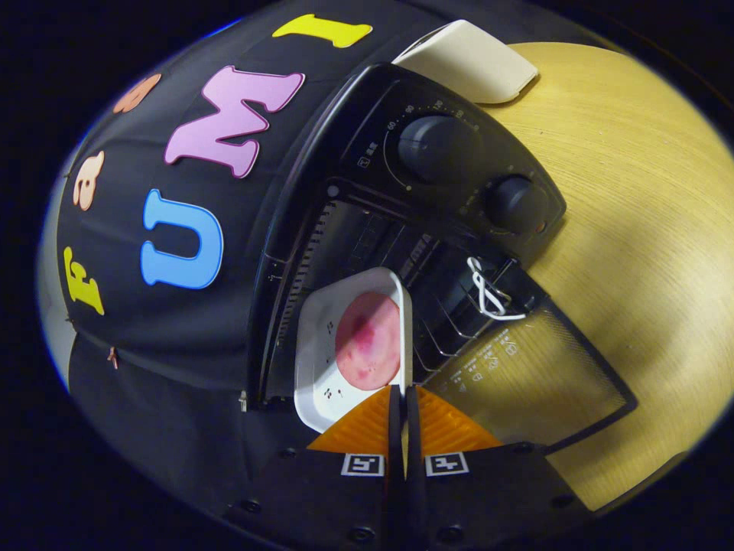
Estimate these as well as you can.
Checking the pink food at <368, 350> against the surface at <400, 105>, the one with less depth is the surface at <400, 105>.
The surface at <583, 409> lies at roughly 10.3 centimeters from the camera.
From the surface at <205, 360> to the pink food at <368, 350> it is 87.5 centimeters.
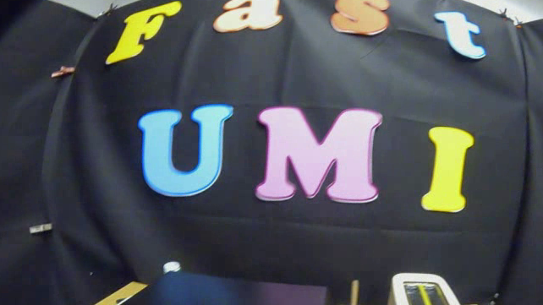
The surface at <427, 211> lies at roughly 74.9 centimeters from the camera.
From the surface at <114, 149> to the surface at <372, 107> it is 89.0 centimeters.
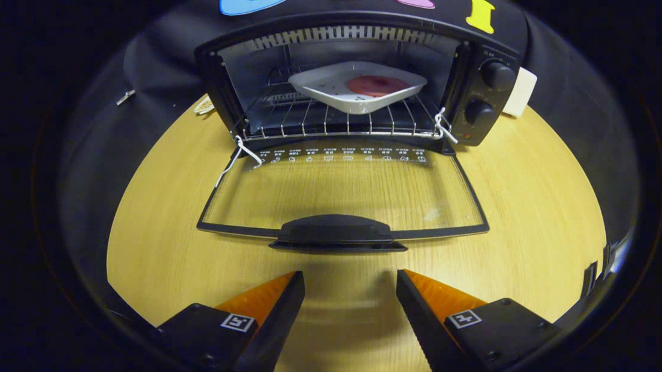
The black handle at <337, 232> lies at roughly 14.6 centimeters from the camera.
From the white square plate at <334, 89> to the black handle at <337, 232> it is 17.8 centimeters.
